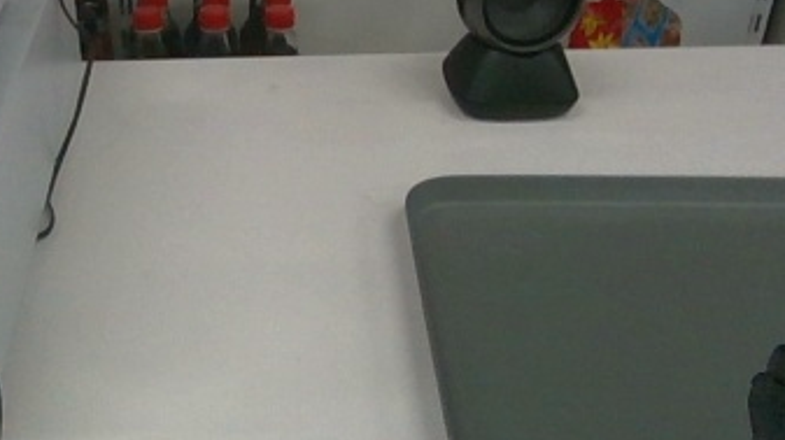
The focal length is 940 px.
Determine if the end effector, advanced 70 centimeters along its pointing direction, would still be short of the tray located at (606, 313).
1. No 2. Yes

1. No

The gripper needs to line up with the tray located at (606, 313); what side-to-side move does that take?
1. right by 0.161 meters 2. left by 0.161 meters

1. right by 0.161 meters

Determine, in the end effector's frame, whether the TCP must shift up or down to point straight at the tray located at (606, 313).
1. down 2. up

1. down

